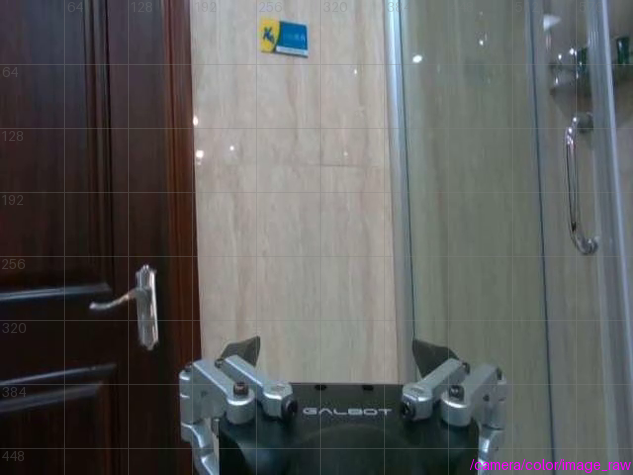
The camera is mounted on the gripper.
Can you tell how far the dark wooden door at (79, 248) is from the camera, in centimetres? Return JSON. {"answer_cm": 70.9}
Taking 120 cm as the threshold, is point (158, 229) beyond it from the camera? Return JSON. {"answer": false}
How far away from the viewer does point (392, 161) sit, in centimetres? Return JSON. {"answer_cm": 86.3}
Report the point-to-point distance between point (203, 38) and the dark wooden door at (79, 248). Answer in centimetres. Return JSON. {"answer_cm": 44.7}
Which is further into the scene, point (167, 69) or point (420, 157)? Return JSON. {"answer": "point (420, 157)"}
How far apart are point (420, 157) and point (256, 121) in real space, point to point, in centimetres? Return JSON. {"answer_cm": 41.2}
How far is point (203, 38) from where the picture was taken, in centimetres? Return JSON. {"answer_cm": 72.4}
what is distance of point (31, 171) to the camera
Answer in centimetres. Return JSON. {"answer_cm": 68.5}
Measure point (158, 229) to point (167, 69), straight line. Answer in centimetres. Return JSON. {"answer_cm": 27.0}
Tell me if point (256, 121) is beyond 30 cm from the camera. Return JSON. {"answer": true}
